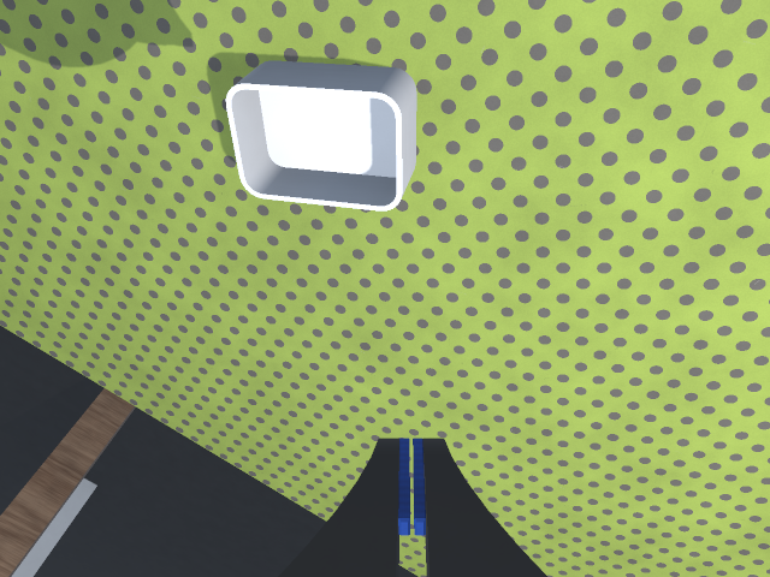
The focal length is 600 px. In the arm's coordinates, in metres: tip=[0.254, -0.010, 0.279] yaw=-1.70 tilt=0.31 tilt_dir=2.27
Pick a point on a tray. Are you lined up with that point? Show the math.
Tray: pixel (325, 134)
Going straight down, the gripper lands at: (499, 97)
Gap right in the image ≈ -0.094 m
Gap up in the image ≈ -0.024 m
Image right, in the arm's axes = (cos(yaw), sin(yaw)) = (cos(-1.70), sin(-1.70)) = (-0.129, -0.992)
Image up, in the arm's axes = (-sin(yaw), cos(yaw)) = (0.992, -0.129)
Move = gap right × image right + gap up × image up = -0.094 × (-0.129, -0.992) + (-0.024) × (0.992, -0.129) = (-0.012, 0.096) m
New position = tip + move = (0.254, -0.010) + (-0.012, 0.096) = (0.242, 0.086) m
Length of the move = √((-0.012)² + 0.096²) = 0.097 m
Lined up (within 0.02 m)? 0.097 ≥ 0.02, so no
